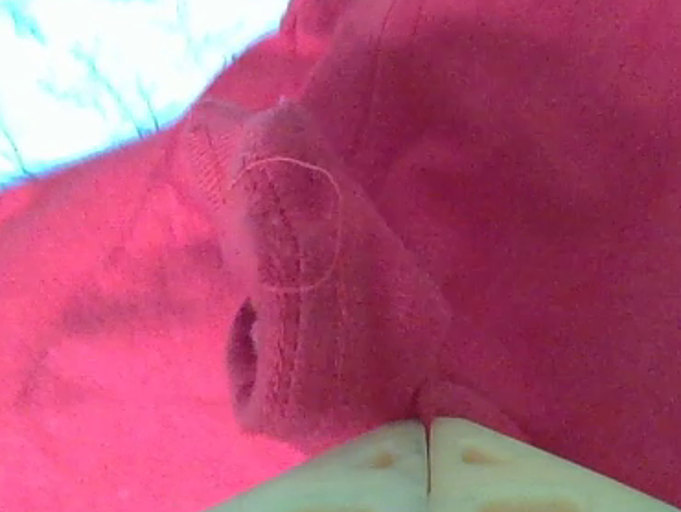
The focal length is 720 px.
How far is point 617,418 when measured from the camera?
0.139 metres

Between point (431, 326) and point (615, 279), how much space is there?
4.6cm

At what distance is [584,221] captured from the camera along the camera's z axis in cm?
14.2

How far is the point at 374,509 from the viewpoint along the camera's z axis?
2.89 inches

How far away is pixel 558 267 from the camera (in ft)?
0.464

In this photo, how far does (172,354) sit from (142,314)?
1.1cm

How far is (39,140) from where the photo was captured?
0.637 ft

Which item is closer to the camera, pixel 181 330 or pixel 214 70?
pixel 181 330

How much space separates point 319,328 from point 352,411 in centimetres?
1.3

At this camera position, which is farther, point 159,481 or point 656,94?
point 159,481

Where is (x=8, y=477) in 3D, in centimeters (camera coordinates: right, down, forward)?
(-7.2, 4.8, 17.1)

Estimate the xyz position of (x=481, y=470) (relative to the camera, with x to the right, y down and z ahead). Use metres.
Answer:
(0.015, 0.023, 0.078)

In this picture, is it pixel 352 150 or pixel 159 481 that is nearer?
pixel 352 150

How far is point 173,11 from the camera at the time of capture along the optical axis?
0.190m

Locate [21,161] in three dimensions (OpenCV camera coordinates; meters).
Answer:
(-0.083, -0.025, 0.195)

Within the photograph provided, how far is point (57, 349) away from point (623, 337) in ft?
0.396

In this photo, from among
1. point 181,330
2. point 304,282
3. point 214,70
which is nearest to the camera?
point 304,282

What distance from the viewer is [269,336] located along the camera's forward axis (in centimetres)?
10.2

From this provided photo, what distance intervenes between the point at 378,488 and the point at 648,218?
0.307 feet

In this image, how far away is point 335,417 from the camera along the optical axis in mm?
105

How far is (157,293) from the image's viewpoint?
162mm

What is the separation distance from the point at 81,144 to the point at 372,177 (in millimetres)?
92

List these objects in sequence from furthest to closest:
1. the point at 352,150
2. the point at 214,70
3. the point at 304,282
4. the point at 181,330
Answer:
the point at 214,70, the point at 181,330, the point at 352,150, the point at 304,282
